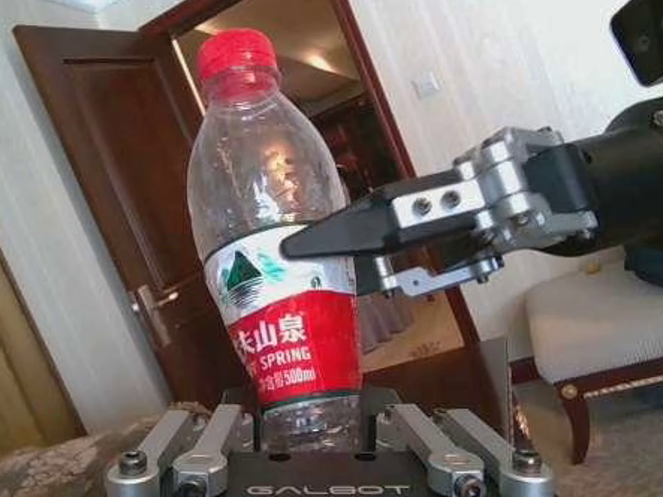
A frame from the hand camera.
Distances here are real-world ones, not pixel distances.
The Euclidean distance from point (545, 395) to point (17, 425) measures 7.4 feet.
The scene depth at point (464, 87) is 7.9 feet.
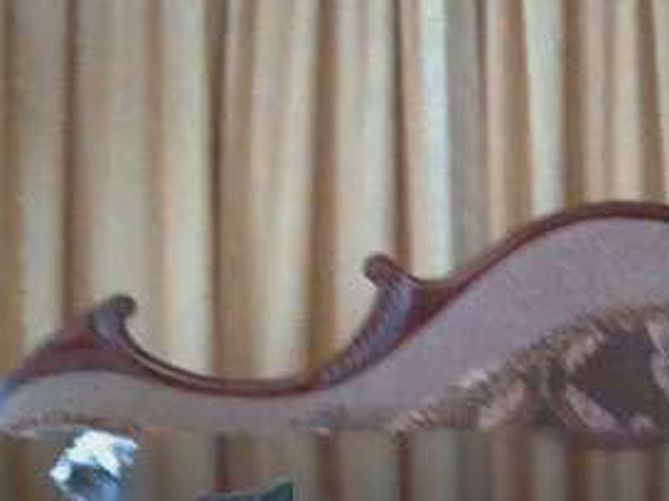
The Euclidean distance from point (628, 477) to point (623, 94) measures 6.8 feet.
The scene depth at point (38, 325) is 8.8 feet.
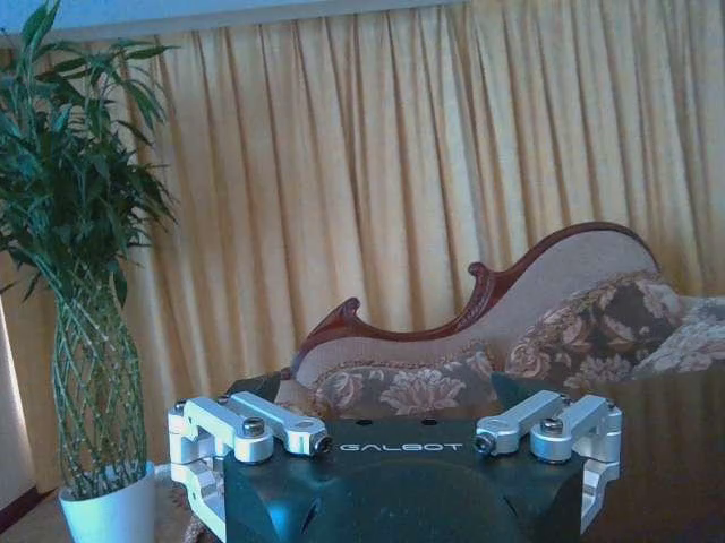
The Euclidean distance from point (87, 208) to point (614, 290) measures 6.5 feet.
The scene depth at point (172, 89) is 7.6 feet.
